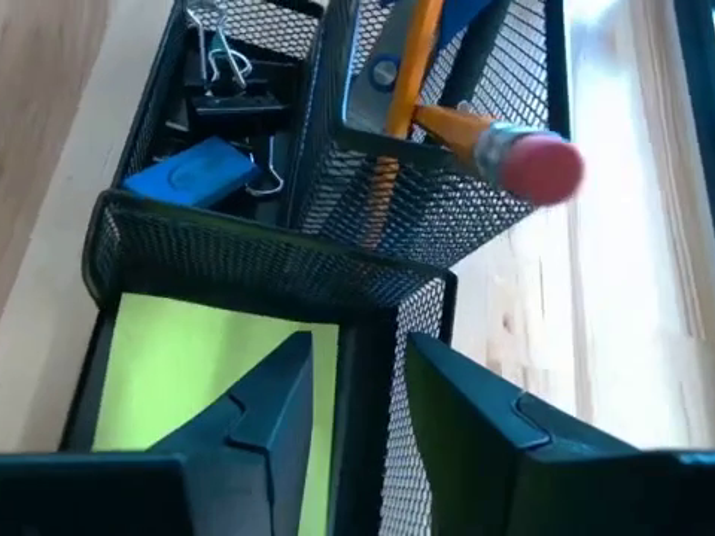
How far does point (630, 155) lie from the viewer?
0.887ft

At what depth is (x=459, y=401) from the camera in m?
0.08

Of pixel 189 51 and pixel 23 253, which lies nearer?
pixel 23 253

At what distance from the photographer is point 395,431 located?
0.17 metres

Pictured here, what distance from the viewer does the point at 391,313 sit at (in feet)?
0.60

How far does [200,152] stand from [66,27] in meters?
0.08

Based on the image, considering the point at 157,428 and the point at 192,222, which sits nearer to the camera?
the point at 192,222

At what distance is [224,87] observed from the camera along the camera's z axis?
0.617 feet

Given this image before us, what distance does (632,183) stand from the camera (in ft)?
0.87

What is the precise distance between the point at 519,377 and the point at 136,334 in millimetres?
150

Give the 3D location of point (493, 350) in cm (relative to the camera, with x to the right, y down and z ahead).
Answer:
(5.6, 3.4, 20.4)

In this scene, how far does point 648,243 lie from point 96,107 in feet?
0.86

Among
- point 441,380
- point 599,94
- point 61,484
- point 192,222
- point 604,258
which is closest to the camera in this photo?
point 61,484

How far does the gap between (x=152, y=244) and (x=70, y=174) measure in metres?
0.06

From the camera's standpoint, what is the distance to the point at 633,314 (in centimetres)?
23.7

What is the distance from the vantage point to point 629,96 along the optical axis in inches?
11.23

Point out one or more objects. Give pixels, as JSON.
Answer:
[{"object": "orange pencil", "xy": [461, 137]}, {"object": "black mesh organizer", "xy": [252, 255]}]

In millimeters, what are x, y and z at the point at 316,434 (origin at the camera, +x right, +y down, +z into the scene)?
(-14, 56, 164)
